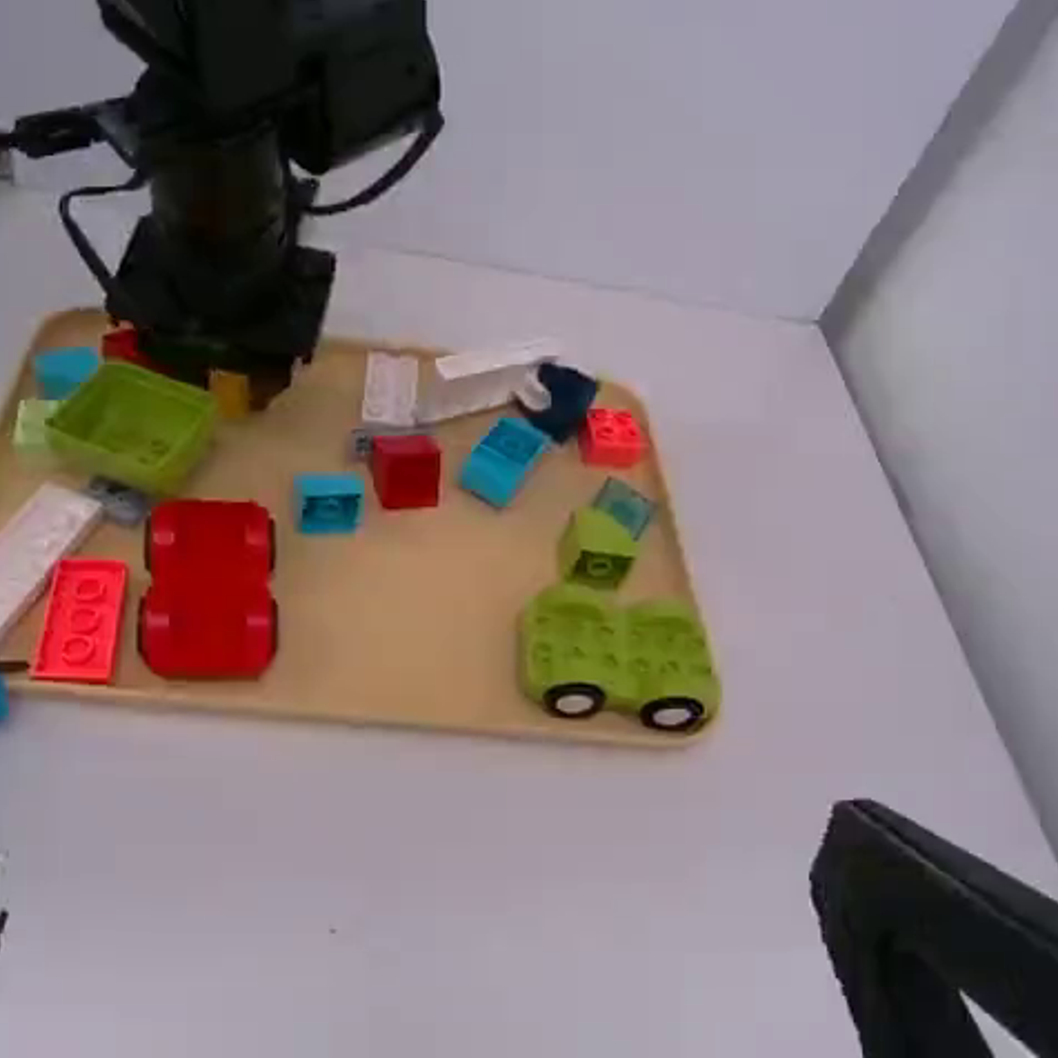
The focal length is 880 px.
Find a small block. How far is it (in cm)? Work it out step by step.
Position in the image: (61, 370)
Edge pixels: (37, 377), (94, 369)
Size in pixels = √((94 - 37)² + (377 - 369)²) = 58 px
Actual size ≈ 3.0 cm
Distance from the camera = focal length × actual size / size in pixels = 880 × 3.0 / 58 = 45.5 cm
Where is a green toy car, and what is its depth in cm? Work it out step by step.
Position in the image: (594, 656)
Edge pixels: (521, 645), (715, 672)
Size in pixels = √((715 - 521)² + (672 - 645)²) = 196 px
Actual size ≈ 9.5 cm
Distance from the camera = focal length × actual size / size in pixels = 880 × 9.5 / 196 = 42.7 cm
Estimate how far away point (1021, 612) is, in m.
0.492
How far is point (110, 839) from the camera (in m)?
0.347
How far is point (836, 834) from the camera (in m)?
0.092
